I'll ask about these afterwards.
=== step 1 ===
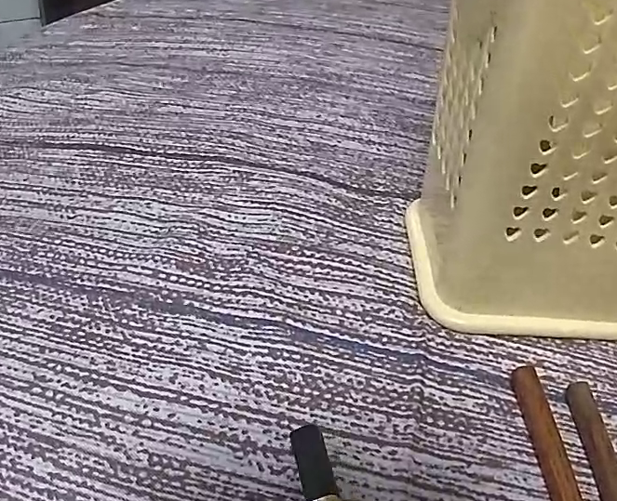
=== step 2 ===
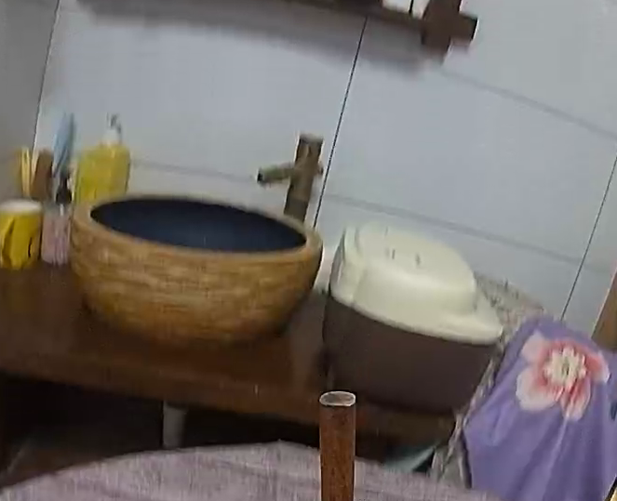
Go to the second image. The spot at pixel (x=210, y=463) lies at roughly 53 cm from the camera.
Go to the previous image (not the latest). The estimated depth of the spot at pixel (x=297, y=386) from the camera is 15 cm.
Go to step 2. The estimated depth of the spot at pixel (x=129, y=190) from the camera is 110 cm.
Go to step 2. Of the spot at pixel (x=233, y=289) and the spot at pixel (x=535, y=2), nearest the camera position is the spot at pixel (x=233, y=289).
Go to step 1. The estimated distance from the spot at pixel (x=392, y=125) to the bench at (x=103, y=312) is 15 cm.
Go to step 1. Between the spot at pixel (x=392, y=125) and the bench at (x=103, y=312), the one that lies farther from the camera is the spot at pixel (x=392, y=125).
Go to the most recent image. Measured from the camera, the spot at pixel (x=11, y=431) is 81 cm away.
